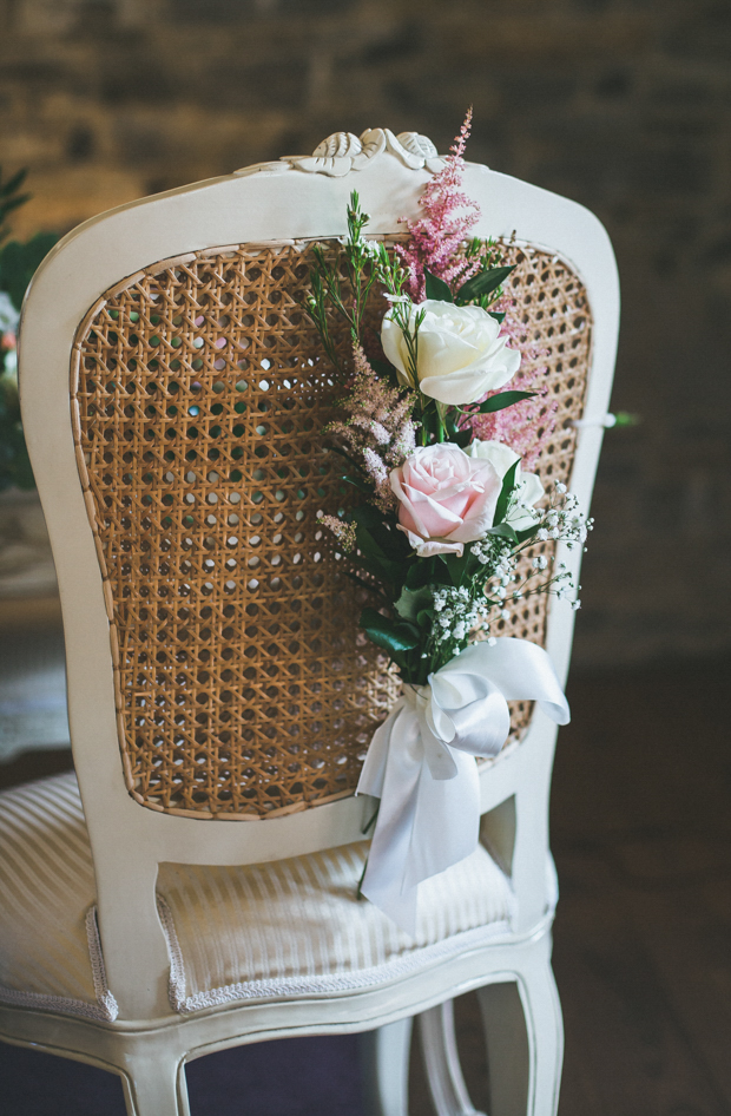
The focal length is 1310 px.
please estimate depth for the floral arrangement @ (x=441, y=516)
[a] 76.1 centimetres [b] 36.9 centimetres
a
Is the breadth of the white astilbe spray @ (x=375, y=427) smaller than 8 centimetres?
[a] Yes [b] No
a
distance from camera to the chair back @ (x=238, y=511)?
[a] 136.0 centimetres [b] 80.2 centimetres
b
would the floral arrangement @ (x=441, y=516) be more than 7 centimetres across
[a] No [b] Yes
b
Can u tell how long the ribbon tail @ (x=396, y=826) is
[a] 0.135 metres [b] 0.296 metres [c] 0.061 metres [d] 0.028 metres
a
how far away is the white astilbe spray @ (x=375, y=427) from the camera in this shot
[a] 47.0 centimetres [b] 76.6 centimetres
b
